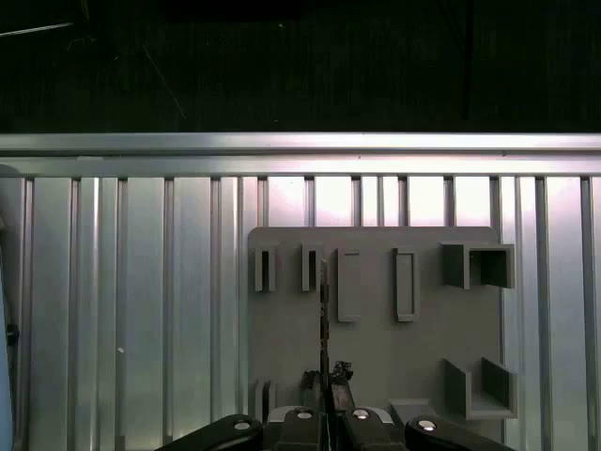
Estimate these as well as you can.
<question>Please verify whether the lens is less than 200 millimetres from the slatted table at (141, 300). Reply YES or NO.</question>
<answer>NO.</answer>
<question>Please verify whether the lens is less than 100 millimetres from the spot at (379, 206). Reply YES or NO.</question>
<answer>NO.</answer>
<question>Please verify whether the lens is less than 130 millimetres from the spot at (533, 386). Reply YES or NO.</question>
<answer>NO.</answer>
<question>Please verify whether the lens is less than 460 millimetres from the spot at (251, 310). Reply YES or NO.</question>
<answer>YES.</answer>
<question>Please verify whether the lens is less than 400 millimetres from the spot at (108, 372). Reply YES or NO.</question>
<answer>YES.</answer>
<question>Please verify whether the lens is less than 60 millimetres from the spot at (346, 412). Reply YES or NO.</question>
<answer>NO.</answer>
